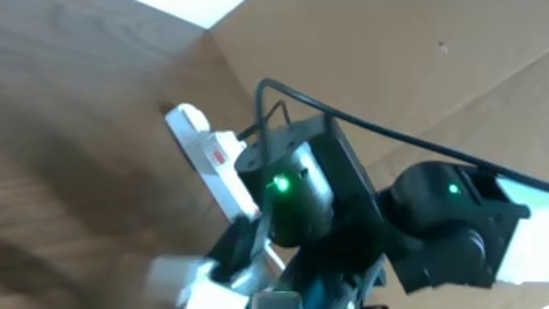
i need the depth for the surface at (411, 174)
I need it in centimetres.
34.4 cm
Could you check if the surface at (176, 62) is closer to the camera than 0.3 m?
no
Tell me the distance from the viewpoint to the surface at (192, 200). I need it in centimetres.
61.2 cm
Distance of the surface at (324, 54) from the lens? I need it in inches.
41.4 in
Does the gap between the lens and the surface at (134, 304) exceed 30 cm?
yes
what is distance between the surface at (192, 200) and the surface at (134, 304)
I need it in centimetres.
20.8 cm
